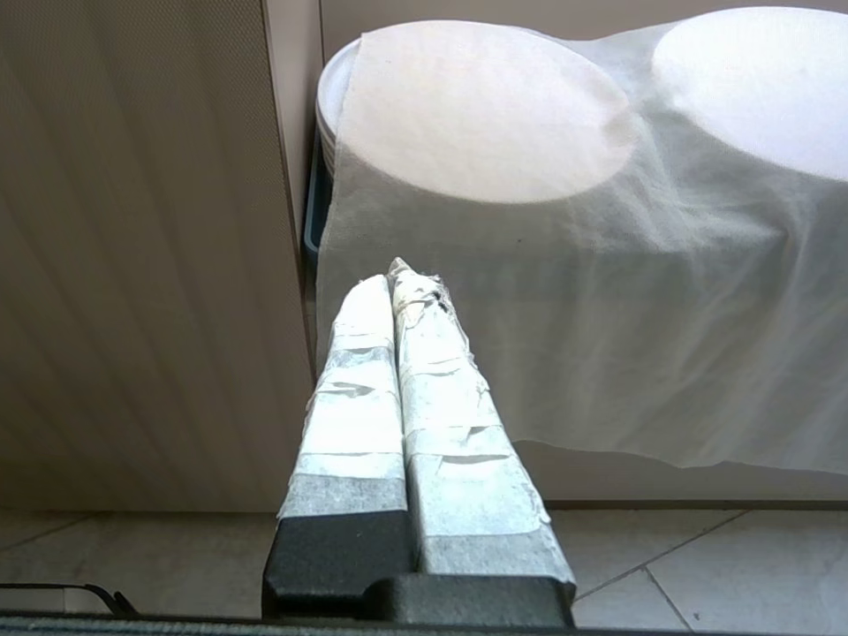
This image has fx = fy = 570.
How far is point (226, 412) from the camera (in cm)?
50.1
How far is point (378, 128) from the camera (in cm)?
39.3
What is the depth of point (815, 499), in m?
0.668
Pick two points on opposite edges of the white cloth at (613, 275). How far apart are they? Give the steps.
True size ≈ 38.0 cm
Opposite edges: (613, 36), (613, 450)
Size in the image = 450 - 36 = 414 px
